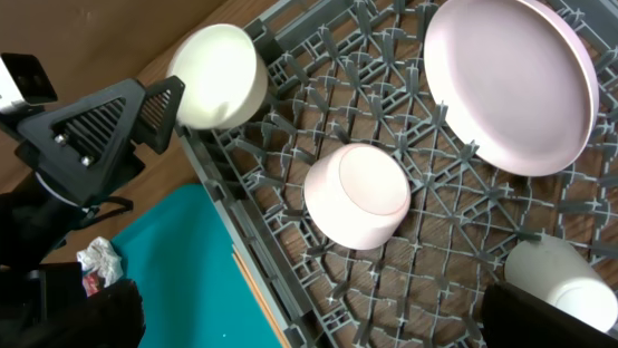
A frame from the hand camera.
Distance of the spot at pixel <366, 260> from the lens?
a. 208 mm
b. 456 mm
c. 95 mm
b
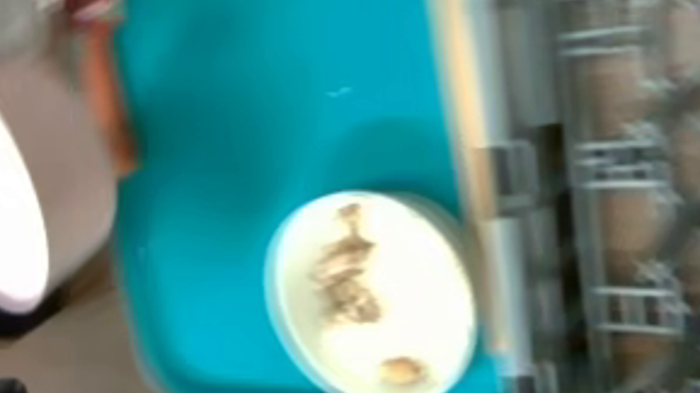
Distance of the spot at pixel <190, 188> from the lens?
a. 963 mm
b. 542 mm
b
